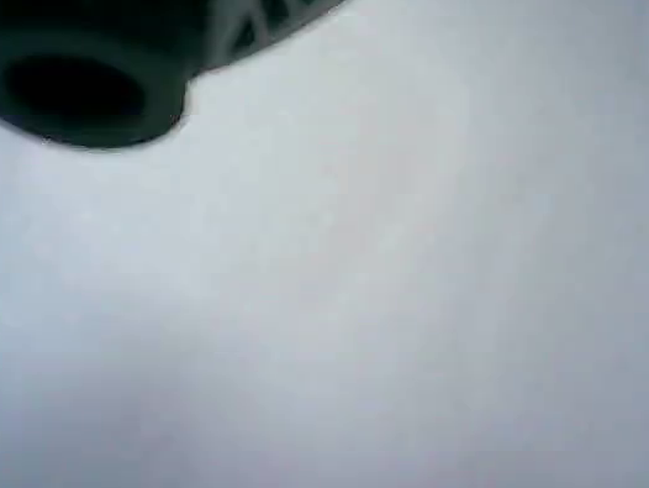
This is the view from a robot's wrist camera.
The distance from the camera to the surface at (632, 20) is 17.2 centimetres.
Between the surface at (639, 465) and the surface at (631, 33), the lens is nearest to the surface at (631, 33).
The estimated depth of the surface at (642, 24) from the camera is 17.2 centimetres.
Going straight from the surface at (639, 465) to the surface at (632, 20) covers 17.7 centimetres.
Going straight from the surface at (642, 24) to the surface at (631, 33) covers 0.4 centimetres.
